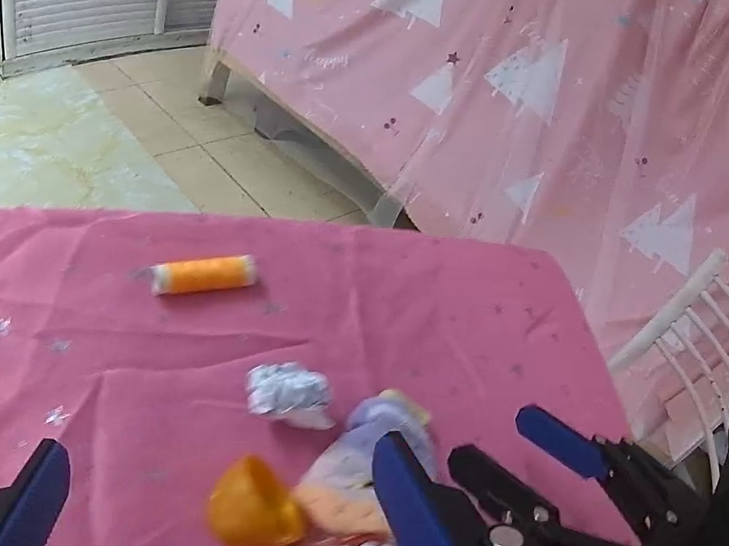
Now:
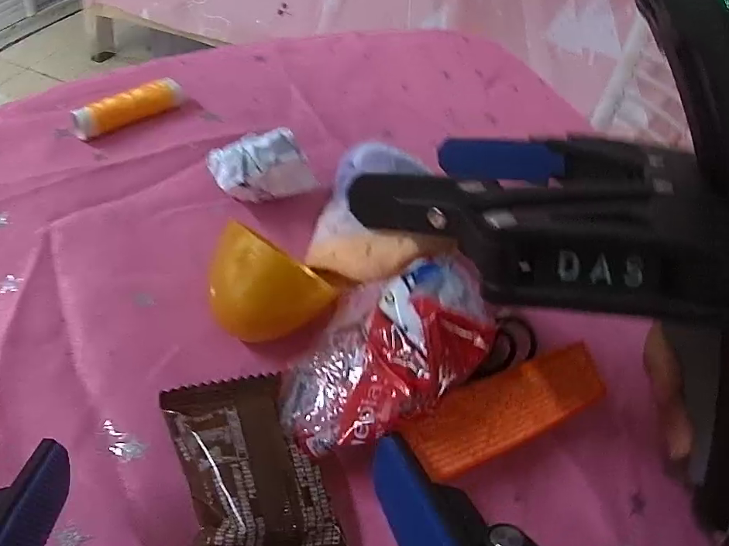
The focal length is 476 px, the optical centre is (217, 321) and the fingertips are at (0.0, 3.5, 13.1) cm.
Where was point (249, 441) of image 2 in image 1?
out of view
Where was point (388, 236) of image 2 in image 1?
[361, 505]
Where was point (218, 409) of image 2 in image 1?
out of view
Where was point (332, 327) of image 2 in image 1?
out of view
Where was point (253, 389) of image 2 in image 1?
out of view
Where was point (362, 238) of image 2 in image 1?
[341, 496]
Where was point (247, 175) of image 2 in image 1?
[275, 407]
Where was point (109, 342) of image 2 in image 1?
[120, 503]
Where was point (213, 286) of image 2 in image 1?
[213, 494]
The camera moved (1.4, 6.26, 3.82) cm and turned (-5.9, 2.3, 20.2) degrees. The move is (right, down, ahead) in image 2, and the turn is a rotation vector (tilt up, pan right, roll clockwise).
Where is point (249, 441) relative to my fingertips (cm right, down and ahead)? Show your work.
In image 1: out of view, so can't triangulate
Estimated depth ≈ 13.0 cm
Right of the camera = (x - centre x) * depth / focal length = (249 - 217) * 13.0 / 476 = 0.9 cm
Down from the camera = (y - centre y) * depth / focal length = (441 - 321) * 13.0 / 476 = 3.3 cm
From the fingertips = (right, down, depth) - fingertips = (0.9, 3.3, 13.0) - (0.0, 3.5, 13.1) = (0.9, -0.2, -0.1) cm
Would the fingertips close on that exact spot? yes
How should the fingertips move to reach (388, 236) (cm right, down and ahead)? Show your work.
In image 1: (361, 505)
Lens distortion: too large to triangulate
Estimated depth ≈ 14.8 cm
Right of the camera ≈ 5.6 cm
Down from the camera ≈ -2.8 cm
From the fingertips = (right, down, depth) - fingertips = (5.6, -2.8, 14.8) - (0.0, 3.5, 13.1) = (5.6, -6.3, 1.7) cm
Would the fingertips close on that exact spot? no
